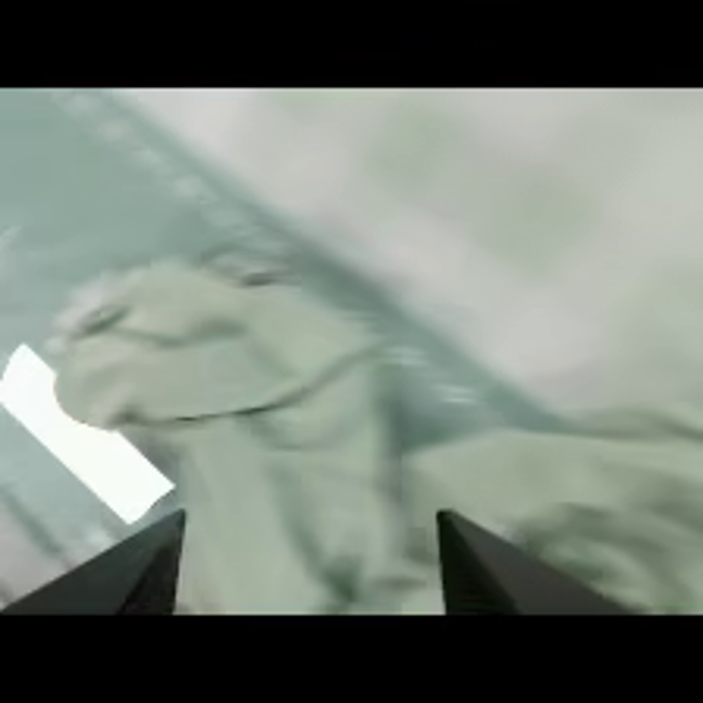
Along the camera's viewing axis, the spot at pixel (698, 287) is 29.0 centimetres out.
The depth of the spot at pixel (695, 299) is 29.1 centimetres.
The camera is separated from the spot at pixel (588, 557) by 32.8 centimetres.
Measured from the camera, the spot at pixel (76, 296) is 47.4 centimetres away.
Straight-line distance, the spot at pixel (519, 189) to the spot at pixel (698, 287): 8.5 centimetres.
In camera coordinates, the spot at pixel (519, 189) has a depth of 32.2 centimetres.
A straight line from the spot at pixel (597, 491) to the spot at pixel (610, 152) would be 14.4 centimetres long.
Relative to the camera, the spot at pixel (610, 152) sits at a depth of 29.8 centimetres.
